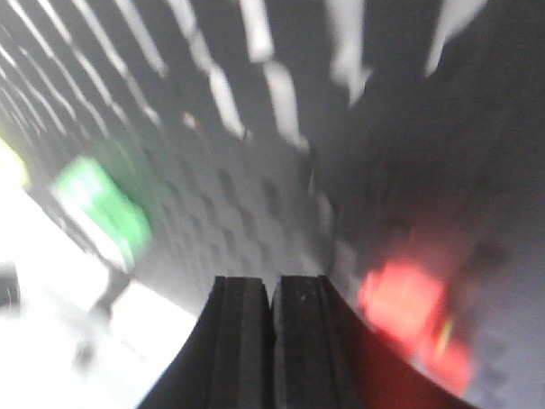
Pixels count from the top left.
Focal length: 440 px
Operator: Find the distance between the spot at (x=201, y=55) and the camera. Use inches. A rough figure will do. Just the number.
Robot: 3
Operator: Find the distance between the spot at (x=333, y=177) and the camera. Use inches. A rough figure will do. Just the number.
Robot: 3
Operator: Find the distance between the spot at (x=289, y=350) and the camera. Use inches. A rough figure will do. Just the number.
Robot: 3
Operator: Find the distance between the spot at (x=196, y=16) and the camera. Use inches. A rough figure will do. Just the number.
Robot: 3
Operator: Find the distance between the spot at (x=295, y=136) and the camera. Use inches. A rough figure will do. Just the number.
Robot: 3
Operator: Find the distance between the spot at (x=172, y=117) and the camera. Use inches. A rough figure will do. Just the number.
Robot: 4
